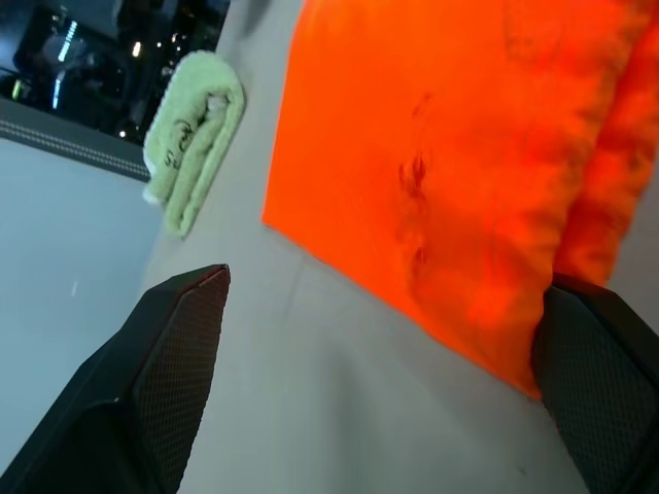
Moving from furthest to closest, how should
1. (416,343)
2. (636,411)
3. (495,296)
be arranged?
(416,343) → (495,296) → (636,411)

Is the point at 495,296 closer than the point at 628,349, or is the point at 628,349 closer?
the point at 628,349

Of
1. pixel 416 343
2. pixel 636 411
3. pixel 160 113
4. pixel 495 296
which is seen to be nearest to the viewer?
pixel 636 411

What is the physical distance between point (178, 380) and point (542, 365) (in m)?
0.071

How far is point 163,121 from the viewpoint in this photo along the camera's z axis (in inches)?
15.81

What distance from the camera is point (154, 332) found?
0.066 meters

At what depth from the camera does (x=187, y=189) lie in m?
0.380

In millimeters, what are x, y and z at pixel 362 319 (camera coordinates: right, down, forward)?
(12, 27, 153)

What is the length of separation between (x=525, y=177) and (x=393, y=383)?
7.8 centimetres

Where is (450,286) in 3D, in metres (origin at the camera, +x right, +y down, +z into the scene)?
(0.027, 0.009, 0.093)

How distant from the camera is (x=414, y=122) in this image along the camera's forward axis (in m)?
0.118

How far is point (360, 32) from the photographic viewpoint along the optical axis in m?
0.157

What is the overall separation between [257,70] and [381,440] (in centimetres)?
32.5

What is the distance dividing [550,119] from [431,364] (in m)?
0.073

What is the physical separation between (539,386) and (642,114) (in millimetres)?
59

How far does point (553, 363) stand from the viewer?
0.079 metres

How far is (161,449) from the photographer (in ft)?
0.209

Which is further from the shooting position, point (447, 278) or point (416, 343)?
point (416, 343)

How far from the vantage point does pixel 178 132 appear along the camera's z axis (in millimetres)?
359

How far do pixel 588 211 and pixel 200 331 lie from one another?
0.277 ft

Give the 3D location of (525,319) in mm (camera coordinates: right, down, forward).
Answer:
(38, 14, 79)

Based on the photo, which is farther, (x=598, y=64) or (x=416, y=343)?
(x=416, y=343)

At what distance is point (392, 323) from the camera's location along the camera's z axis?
0.454 ft
